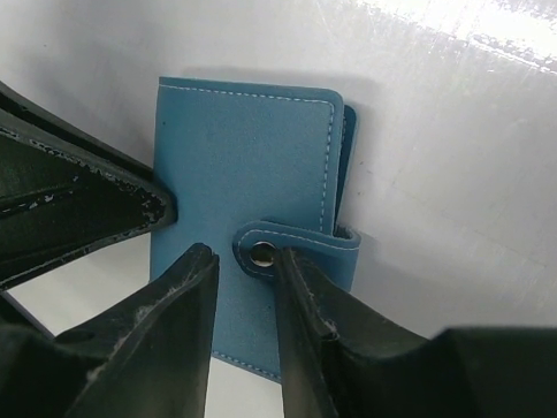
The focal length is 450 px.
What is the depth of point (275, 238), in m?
0.147
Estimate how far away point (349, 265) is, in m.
0.146
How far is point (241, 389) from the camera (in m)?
0.194
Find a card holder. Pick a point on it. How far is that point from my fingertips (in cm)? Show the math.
Where the fingertips would meet: at (246, 259), depth: about 14.9 cm
Card holder: at (251, 158), depth: about 14.9 cm
Ahead = object depth - fingertip depth = 14.9 - 14.9 = 0.0 cm
Right of the fingertips: about 0.2 cm
Down from the fingertips: about -3.3 cm
Distance = sqrt(ahead^2 + right^2 + down^2) = sqrt(0.0^2 + 0.2^2 + (-3.3)^2) = 3.3 cm
